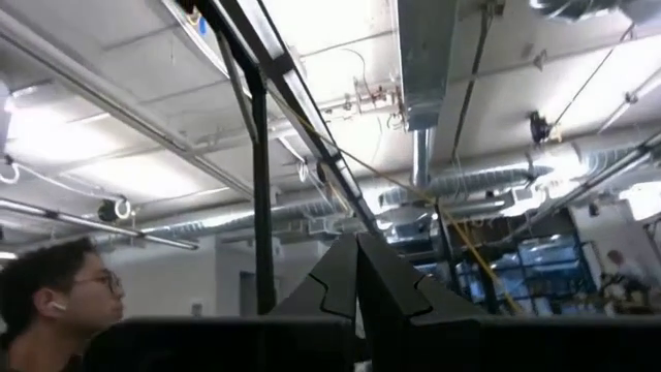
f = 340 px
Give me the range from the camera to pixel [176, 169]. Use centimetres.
377.7

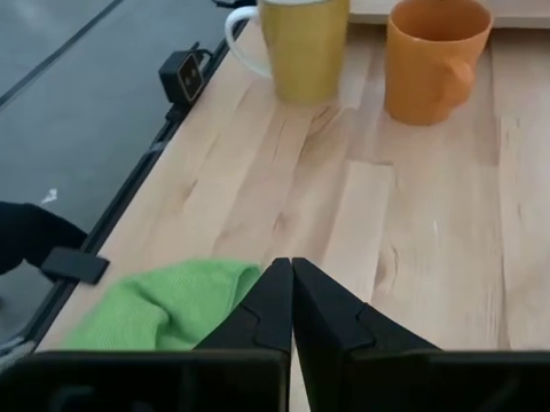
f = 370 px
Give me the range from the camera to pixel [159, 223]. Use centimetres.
34.9

